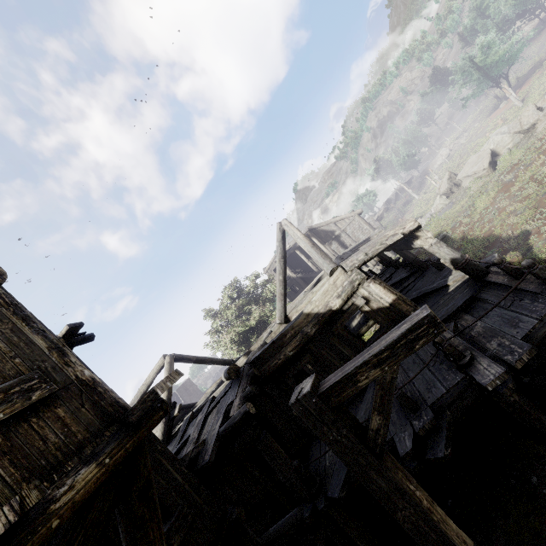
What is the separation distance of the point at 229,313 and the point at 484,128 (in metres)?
50.0

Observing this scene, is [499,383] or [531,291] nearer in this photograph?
[499,383]

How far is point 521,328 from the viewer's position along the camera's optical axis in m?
5.50

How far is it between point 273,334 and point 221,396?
3.50m

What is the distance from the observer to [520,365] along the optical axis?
5.04 meters

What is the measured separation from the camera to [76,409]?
290cm

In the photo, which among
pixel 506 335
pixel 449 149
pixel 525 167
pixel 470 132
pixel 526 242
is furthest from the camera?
pixel 449 149

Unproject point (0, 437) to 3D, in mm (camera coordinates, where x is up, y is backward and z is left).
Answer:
(-1397, -2322, 2319)

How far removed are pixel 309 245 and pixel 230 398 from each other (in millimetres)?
5693

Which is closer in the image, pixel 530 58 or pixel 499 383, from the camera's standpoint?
pixel 499 383

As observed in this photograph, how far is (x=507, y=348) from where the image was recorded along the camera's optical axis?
17.9 ft

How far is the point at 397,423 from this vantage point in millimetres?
6121

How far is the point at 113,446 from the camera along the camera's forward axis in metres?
2.75

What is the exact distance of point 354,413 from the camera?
7.86 meters

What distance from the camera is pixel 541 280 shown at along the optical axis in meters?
5.41

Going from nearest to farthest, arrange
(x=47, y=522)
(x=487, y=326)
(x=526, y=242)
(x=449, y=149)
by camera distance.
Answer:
(x=47, y=522) < (x=487, y=326) < (x=526, y=242) < (x=449, y=149)

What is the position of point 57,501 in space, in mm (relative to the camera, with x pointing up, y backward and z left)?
(-1811, -2166, 1709)

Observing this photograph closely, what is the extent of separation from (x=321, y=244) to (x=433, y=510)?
28333 millimetres

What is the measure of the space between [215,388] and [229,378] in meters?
6.47

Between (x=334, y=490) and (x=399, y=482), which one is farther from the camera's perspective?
(x=334, y=490)

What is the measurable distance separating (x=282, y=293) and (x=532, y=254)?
30.2 feet

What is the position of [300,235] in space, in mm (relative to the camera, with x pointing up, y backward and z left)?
(1509, -10852, -1102)

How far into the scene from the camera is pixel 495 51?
127ft
